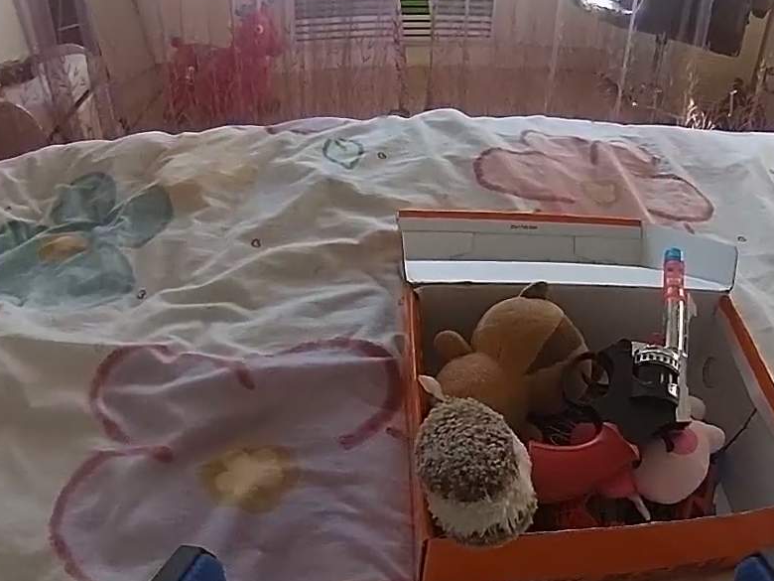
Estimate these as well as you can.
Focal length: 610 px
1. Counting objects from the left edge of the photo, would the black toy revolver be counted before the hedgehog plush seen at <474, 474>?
No
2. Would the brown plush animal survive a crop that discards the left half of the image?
Yes
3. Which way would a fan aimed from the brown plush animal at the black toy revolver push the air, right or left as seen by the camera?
Right
